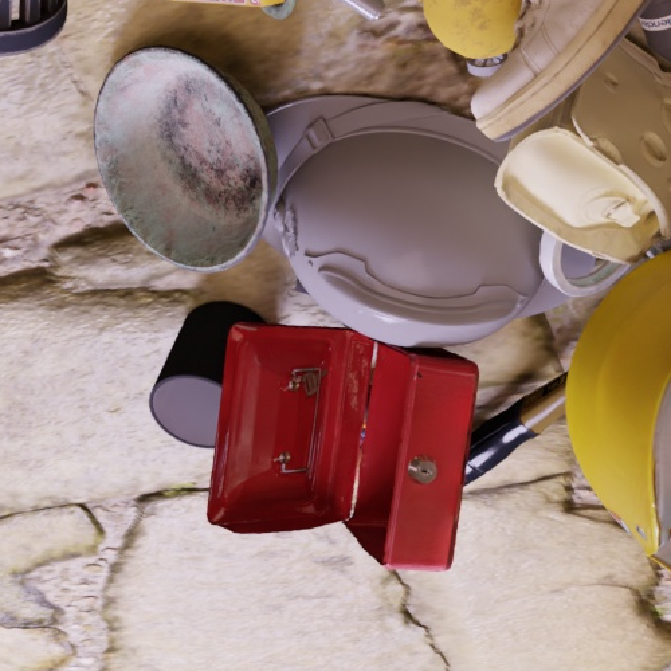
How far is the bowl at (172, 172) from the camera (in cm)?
84.1
